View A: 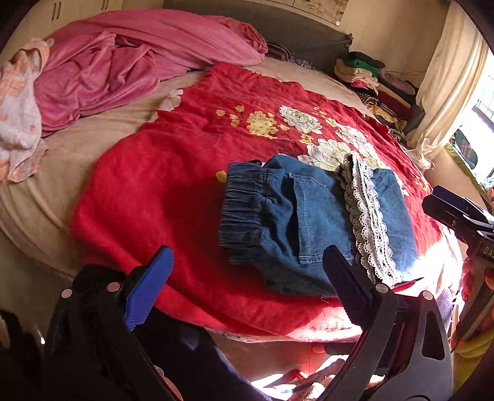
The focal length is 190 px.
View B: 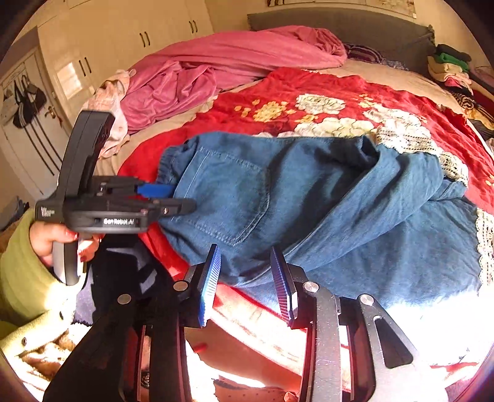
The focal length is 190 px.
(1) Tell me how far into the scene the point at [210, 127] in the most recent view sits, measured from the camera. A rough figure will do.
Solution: 15 inches
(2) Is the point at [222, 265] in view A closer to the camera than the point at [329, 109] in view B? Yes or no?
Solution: Yes
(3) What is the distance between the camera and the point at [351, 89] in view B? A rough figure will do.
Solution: 17 inches
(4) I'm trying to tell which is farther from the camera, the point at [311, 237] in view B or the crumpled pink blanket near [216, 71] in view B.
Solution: The crumpled pink blanket near [216, 71] in view B
